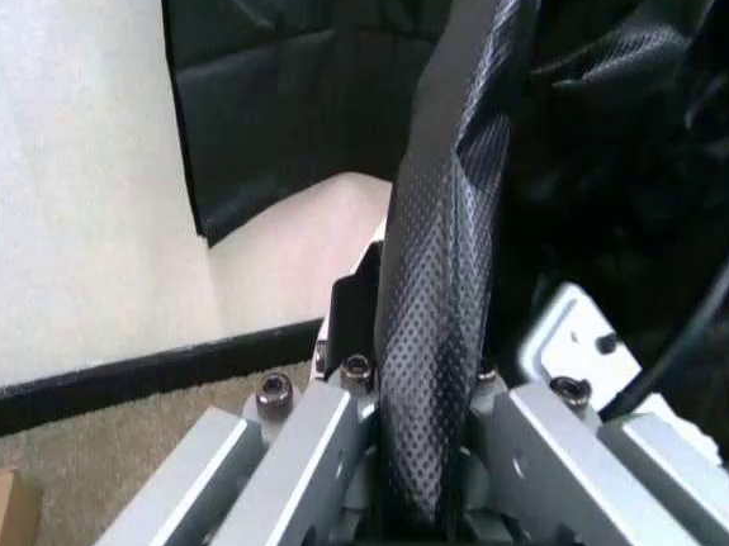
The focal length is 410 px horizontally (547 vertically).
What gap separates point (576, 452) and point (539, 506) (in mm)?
12

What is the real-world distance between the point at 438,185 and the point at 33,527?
0.492 m

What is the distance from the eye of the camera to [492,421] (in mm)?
88

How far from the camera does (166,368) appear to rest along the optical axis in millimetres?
480

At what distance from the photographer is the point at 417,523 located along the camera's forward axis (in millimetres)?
87

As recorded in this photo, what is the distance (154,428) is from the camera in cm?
47.0

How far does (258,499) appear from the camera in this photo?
6.3 cm

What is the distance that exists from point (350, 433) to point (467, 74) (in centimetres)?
6.5

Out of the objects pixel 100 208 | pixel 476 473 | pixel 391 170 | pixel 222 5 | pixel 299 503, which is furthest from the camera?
pixel 391 170

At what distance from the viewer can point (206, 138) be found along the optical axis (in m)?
0.310

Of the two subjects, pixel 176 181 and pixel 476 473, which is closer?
pixel 476 473

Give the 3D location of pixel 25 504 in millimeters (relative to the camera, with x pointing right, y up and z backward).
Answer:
(-323, -166, -381)

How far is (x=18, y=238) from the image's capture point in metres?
0.354

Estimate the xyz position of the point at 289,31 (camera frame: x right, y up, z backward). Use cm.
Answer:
(-6.1, 14.7, -32.9)

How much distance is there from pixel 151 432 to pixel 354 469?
0.461 metres

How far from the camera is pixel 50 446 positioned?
44.1 centimetres

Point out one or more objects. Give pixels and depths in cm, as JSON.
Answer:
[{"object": "textured black garbage bag", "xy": [440, 279], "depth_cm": 8.8}]

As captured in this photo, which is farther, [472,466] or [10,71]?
[10,71]
